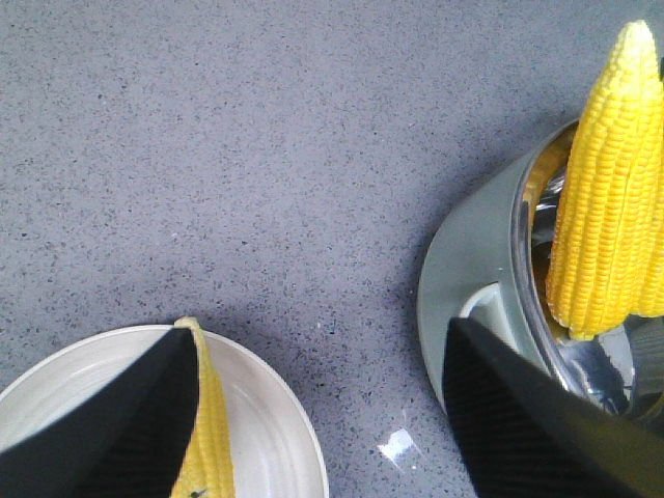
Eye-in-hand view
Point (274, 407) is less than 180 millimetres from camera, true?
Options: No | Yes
No

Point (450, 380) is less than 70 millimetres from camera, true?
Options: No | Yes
No

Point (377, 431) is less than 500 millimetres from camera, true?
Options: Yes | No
Yes

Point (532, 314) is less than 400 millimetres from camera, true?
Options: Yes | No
Yes

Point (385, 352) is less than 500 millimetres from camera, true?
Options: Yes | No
Yes

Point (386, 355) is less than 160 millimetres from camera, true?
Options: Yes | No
No

